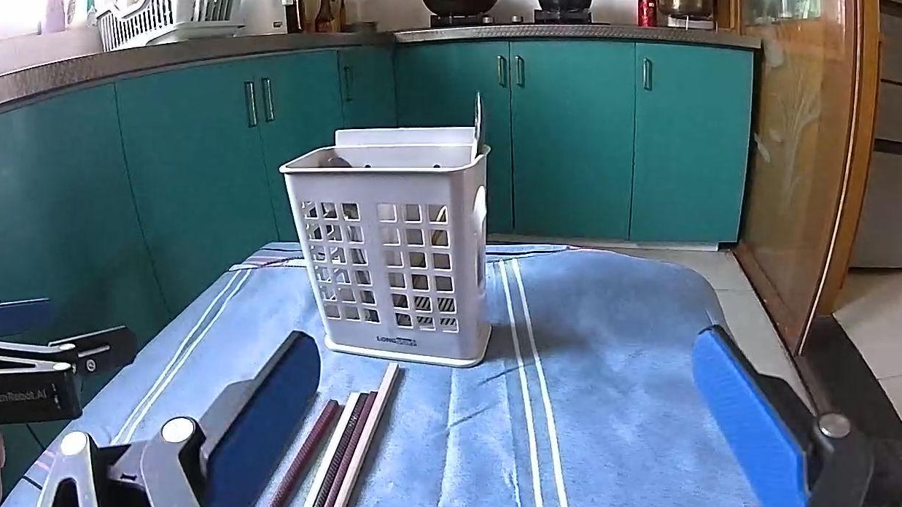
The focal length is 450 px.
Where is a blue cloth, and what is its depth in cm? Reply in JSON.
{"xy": [566, 473], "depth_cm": 22.9}
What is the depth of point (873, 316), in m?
1.05
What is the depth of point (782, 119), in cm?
114.9
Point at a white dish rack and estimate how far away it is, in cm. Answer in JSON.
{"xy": [185, 3], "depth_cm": 66.7}
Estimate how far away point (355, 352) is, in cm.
33.7
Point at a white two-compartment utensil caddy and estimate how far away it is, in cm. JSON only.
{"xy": [391, 230], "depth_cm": 29.3}
